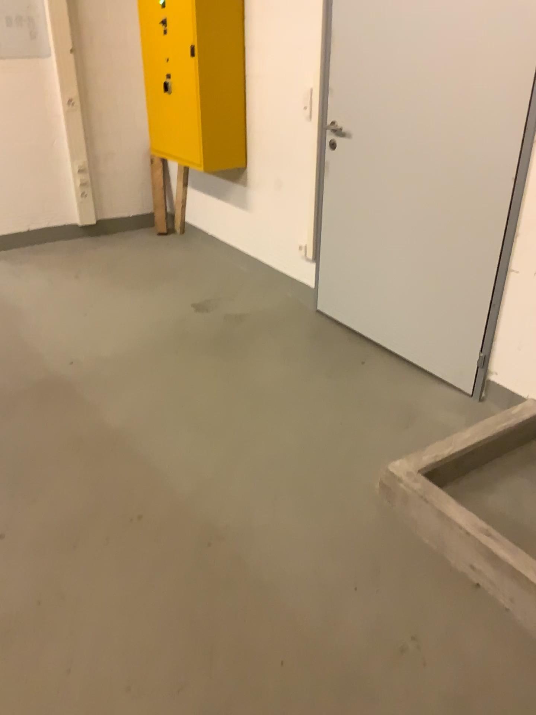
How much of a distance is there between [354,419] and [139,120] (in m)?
3.26

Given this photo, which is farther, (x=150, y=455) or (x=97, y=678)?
(x=150, y=455)

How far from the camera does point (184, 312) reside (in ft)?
11.5

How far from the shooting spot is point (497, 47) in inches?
81.8

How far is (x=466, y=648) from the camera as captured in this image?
5.14 feet

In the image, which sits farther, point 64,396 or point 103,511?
point 64,396

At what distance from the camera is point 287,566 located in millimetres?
1807

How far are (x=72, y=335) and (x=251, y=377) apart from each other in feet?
3.58

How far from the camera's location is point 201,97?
347 centimetres

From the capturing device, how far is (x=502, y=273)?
2.34m

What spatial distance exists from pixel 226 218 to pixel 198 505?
2526 millimetres

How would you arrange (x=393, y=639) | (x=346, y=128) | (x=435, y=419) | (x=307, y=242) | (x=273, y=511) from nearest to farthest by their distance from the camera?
1. (x=393, y=639)
2. (x=273, y=511)
3. (x=435, y=419)
4. (x=346, y=128)
5. (x=307, y=242)

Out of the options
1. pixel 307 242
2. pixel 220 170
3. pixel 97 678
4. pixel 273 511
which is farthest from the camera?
pixel 220 170

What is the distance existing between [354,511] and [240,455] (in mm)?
505

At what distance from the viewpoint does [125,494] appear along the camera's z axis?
210 cm

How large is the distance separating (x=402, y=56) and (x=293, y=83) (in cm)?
79

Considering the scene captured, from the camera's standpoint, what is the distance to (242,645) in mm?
1574

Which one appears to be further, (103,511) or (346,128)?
(346,128)

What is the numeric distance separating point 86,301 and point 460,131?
237cm

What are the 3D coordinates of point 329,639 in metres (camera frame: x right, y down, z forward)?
(0.17, 0.78, 1.59)

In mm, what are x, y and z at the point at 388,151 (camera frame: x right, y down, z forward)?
(542, -889, 2656)

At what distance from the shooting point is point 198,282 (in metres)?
3.91

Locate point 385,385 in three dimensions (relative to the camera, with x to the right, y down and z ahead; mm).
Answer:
(552, 167, 2770)
